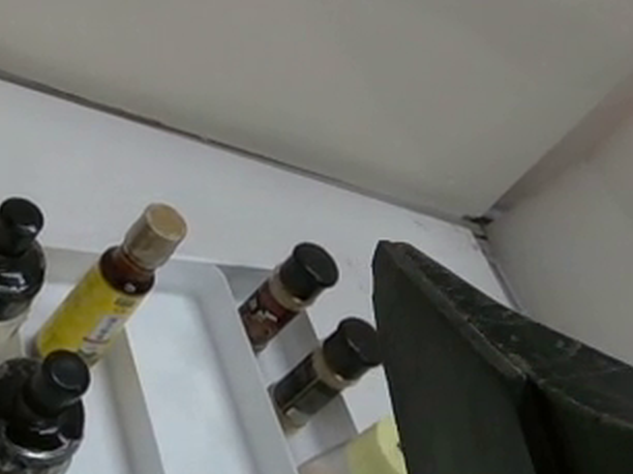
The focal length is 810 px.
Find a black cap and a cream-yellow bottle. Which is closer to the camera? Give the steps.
Black cap: at (311, 270), depth ≈ 59.9 cm
Cream-yellow bottle: at (94, 313), depth ≈ 49.5 cm
Comparison: 49.5 < 59.9
Closer: cream-yellow bottle
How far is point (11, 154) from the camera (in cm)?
66.5
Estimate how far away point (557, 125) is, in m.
1.00
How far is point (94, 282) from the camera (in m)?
0.49
